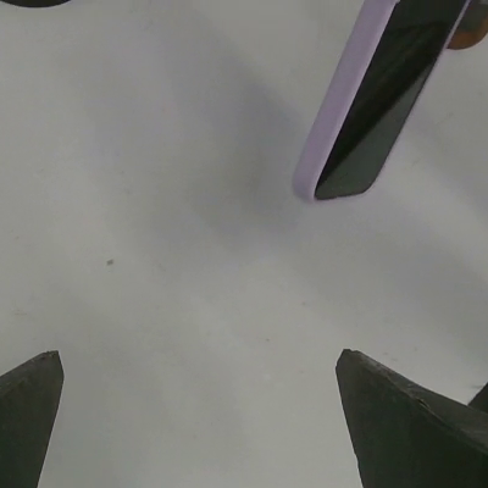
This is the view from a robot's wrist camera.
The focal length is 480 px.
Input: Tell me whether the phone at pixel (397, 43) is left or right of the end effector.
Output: That's right.
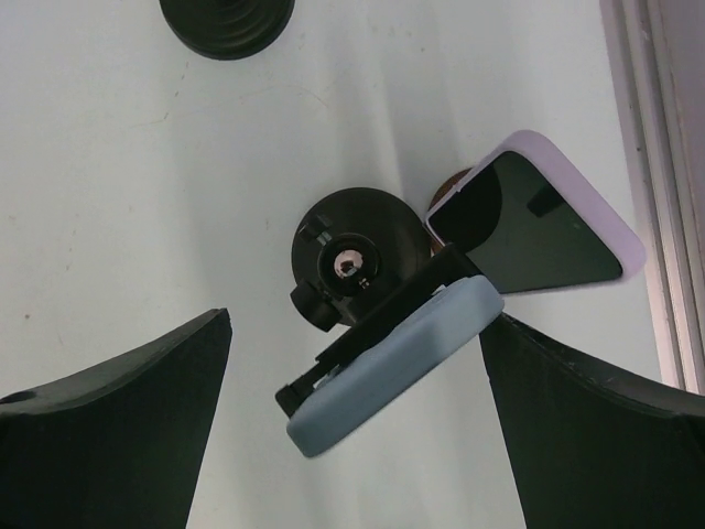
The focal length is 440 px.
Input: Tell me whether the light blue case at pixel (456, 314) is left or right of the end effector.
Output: That's right.
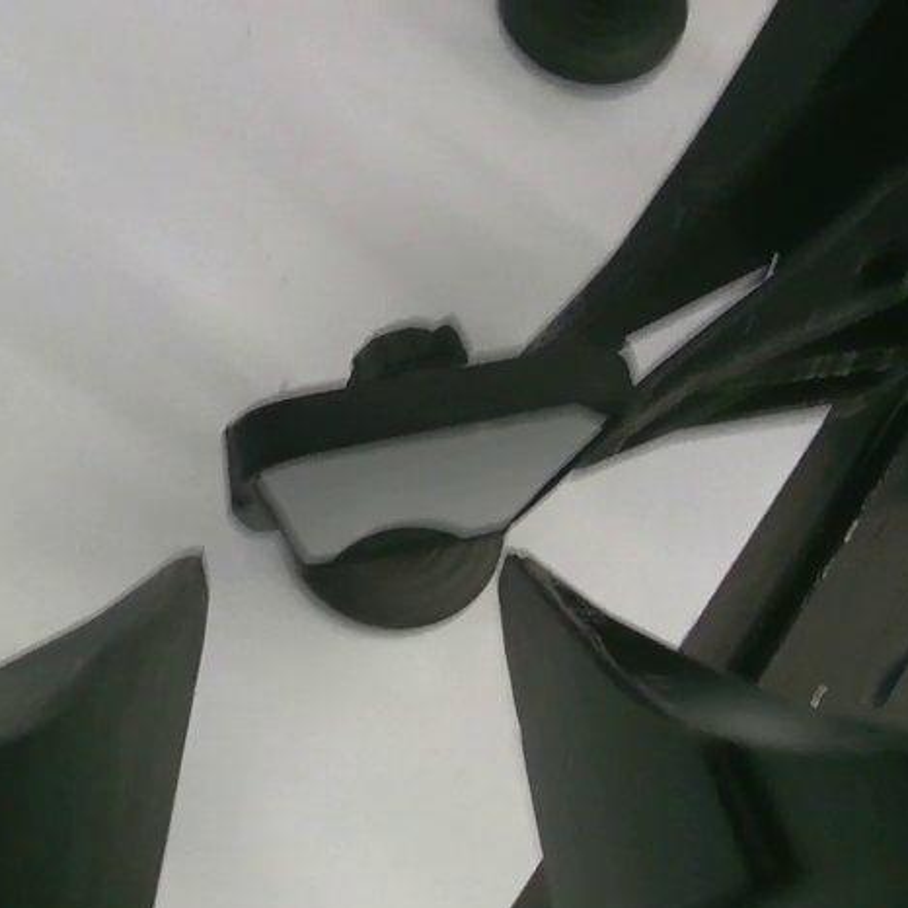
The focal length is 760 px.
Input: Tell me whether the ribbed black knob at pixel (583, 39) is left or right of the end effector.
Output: That's right.
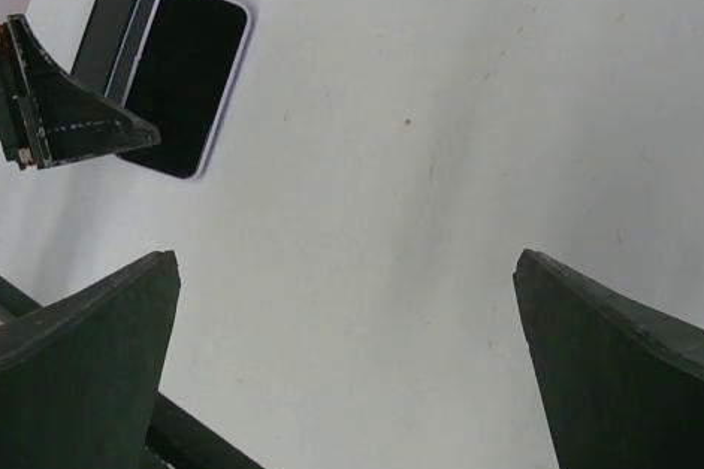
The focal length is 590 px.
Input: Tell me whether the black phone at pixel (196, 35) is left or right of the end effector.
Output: That's left.
